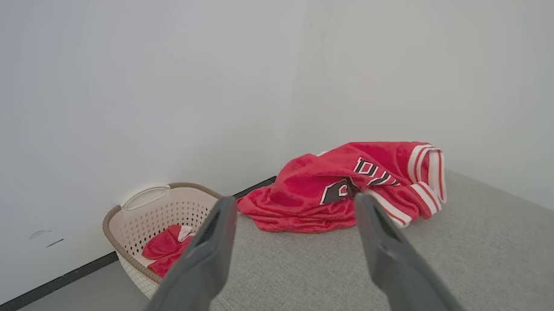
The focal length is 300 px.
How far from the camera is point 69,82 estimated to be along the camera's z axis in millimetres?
482

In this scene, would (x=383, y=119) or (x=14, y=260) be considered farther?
(x=383, y=119)

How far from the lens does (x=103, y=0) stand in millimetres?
475

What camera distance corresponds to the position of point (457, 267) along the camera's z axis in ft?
0.951

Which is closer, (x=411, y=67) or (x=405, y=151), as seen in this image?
(x=405, y=151)

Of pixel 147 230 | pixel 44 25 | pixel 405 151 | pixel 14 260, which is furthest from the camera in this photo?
pixel 147 230

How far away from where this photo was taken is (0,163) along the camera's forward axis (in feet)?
1.472

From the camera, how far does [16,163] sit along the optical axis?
466mm

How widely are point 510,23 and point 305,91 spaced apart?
504 millimetres

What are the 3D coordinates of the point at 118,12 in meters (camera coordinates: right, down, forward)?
(-0.258, -0.234, 0.498)

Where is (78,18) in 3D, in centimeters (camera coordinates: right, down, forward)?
(-29.9, -20.7, 45.9)

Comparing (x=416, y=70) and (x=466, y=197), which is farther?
(x=416, y=70)

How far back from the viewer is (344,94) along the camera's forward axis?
2.606 ft

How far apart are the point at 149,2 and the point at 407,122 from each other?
602 mm

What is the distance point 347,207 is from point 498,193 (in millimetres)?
286

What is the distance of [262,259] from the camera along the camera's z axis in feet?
1.020

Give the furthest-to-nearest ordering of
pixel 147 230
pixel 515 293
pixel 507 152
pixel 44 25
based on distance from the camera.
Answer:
1. pixel 147 230
2. pixel 507 152
3. pixel 44 25
4. pixel 515 293

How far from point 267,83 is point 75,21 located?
47.4 centimetres

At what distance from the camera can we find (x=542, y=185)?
22.62 inches

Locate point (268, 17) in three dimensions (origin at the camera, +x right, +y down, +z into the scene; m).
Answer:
(-0.021, -0.347, 0.751)

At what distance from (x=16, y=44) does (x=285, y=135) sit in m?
0.672

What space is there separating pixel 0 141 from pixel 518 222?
730mm

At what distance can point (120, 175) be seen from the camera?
0.616 meters
